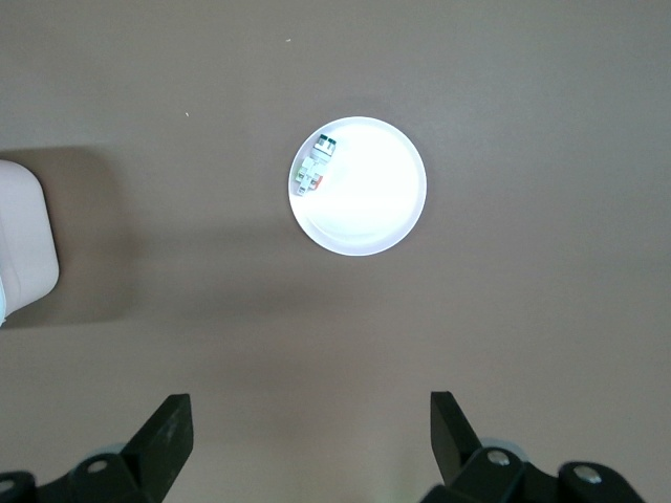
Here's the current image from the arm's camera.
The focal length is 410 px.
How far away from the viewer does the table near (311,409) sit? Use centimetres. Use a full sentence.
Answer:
Measured from the camera, the table near (311,409) is 62.3 cm away.
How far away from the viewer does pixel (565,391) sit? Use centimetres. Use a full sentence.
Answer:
Measured from the camera, pixel (565,391) is 60.5 cm away.
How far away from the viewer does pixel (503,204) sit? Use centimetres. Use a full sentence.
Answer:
Measured from the camera, pixel (503,204) is 55.8 cm away.
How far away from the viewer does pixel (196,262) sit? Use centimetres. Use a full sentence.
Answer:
Measured from the camera, pixel (196,262) is 58.7 cm away.
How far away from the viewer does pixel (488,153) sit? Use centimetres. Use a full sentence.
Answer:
Measured from the camera, pixel (488,153) is 54.6 cm away.
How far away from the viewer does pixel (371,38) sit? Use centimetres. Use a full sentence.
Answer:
Measured from the camera, pixel (371,38) is 52.4 cm away.
